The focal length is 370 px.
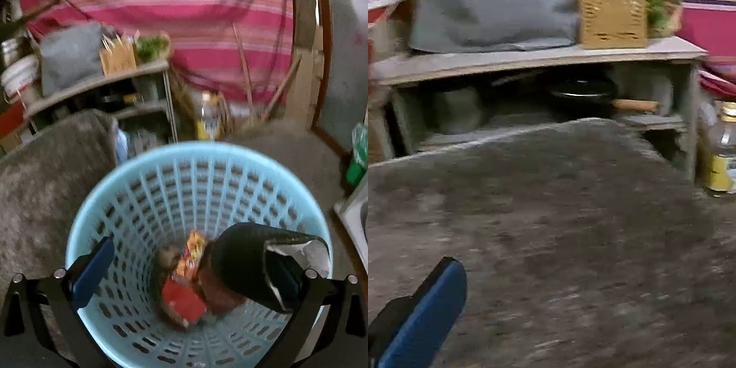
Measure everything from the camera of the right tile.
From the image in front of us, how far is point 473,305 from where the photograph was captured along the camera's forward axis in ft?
0.950

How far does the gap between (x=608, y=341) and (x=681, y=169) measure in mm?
819

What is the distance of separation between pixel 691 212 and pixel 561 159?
0.185 meters

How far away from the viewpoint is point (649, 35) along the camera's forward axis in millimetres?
900

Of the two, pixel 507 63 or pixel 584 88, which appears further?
pixel 584 88

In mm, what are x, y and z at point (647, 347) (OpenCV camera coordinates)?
(62, 114, 234)

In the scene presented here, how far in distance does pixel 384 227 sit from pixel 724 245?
13.84 inches

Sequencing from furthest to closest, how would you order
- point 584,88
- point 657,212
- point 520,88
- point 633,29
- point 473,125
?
point 520,88 > point 473,125 > point 584,88 > point 633,29 > point 657,212

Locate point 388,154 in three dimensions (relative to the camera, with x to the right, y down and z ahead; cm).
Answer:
(-37.0, -6.0, 78.3)

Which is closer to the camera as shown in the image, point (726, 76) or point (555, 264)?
point (555, 264)

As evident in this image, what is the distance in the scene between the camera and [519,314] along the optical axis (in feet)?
0.909

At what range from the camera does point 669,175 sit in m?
0.413

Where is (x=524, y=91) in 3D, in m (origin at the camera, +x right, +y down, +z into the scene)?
(-0.085, -0.276, 1.099)

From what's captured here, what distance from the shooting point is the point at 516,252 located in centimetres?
34.0

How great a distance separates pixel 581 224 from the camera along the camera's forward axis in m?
0.362

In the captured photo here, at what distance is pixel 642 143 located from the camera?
0.488 meters

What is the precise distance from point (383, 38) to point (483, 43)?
12.35 inches

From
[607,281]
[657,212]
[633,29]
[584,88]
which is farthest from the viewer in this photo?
[584,88]

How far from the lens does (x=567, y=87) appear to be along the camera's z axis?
2.927ft

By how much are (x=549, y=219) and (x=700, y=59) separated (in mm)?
611

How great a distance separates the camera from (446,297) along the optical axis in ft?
0.339

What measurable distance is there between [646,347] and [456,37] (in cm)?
90.4

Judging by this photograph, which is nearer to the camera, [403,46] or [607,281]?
[607,281]
